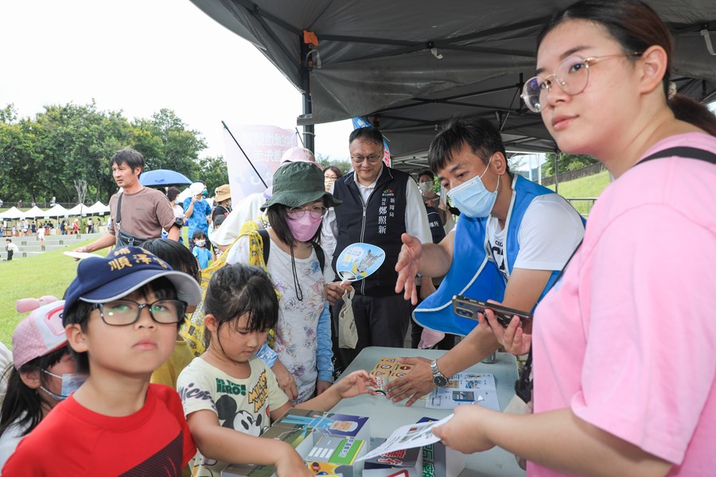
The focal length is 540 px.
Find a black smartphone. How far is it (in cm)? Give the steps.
Position in the image: (480, 307)
Edge pixels: (453, 304), (531, 318)
Span in the image = sqrt((531 - 453)^2 + (318 - 304)^2) = 79 px
Real span ≈ 17.0 cm
Distance = focal length * real span / span in the image = 540 * 17.0 / 79 = 116.2 cm
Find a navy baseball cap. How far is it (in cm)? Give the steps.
Position in the image: (125, 277)
Edge pixels: (71, 283), (193, 278)
Span in the image = sqrt((193 - 71)^2 + (283 - 278)^2) = 122 px
Real span ≈ 20.8 cm
Distance = focal length * real span / span in the image = 540 * 20.8 / 122 = 92.1 cm
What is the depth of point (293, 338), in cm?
177.6
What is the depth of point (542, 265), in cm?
132.4
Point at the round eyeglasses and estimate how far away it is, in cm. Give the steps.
Position in the image: (563, 79)
Edge pixels: (523, 98), (636, 52)
Span in the image = sqrt((636 - 523)^2 + (98 - 52)^2) = 122 px
Real span ≈ 17.2 cm
Distance = focal length * real span / span in the image = 540 * 17.2 / 122 = 76.1 cm
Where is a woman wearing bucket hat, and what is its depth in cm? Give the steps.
Position in the image: (297, 272)
Edge pixels: (290, 164), (305, 398)
Span in the image = sqrt((305 - 290)^2 + (398 - 164)^2) = 234 px
Real span ≈ 78.5 cm
Distance = focal length * real span / span in the image = 540 * 78.5 / 234 = 181.2 cm
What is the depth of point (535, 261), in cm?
133.4
